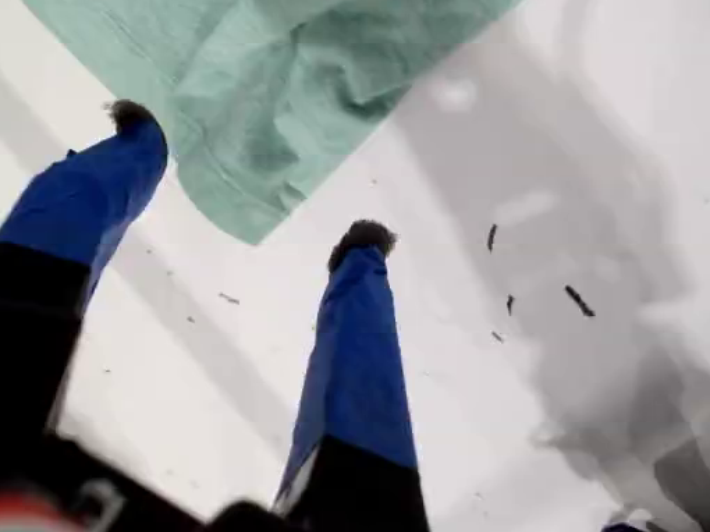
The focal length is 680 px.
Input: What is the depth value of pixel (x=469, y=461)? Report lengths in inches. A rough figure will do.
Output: 11 in
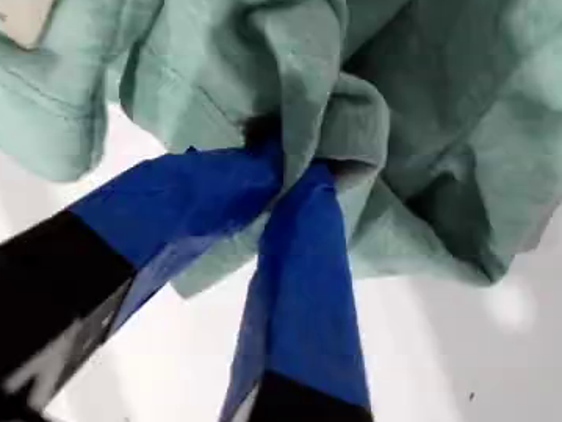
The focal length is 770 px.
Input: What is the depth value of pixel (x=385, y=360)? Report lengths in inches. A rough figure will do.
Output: 9 in
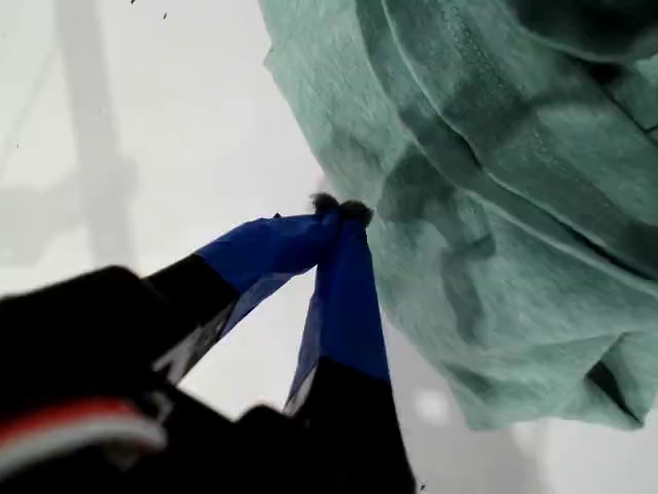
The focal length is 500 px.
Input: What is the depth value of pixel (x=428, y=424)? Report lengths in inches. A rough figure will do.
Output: 8 in
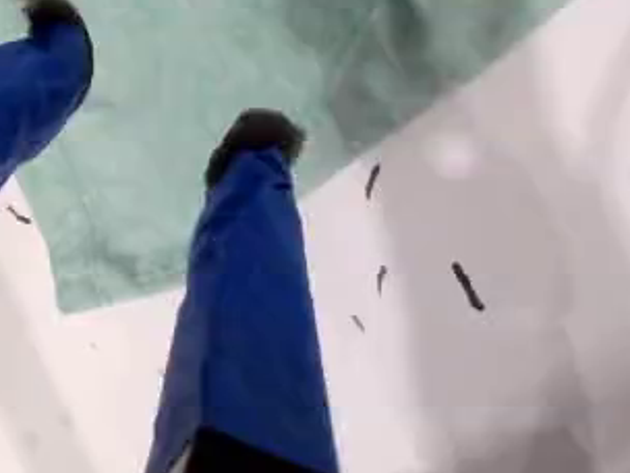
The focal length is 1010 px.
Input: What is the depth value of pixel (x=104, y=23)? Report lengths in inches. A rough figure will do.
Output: 11 in
